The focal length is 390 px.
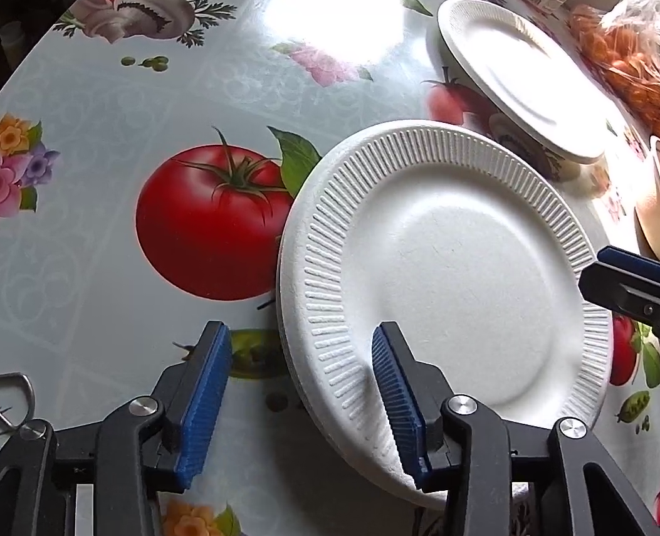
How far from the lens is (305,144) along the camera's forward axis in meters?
0.169

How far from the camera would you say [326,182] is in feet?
0.469

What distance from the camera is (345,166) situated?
0.150m

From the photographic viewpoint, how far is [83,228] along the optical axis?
124 mm

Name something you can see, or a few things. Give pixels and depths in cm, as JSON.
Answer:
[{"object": "white ribbed foam plate", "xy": [445, 277], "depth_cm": 16.2}]

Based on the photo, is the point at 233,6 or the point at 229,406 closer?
the point at 229,406

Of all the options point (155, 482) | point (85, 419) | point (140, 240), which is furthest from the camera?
point (140, 240)

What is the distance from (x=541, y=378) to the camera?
0.517ft

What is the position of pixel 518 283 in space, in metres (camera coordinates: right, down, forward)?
(0.093, 0.009, 0.174)

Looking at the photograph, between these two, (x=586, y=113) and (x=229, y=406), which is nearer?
(x=229, y=406)

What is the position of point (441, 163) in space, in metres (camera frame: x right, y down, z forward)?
(0.055, -0.050, 0.177)

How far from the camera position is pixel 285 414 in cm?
12.8

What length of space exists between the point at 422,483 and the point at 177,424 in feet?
0.173

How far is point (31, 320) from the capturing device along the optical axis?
107mm

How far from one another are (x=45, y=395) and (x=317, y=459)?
0.323 feet

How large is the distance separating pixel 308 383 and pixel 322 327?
0.019 meters

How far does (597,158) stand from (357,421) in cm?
26.8

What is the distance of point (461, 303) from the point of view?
0.160m
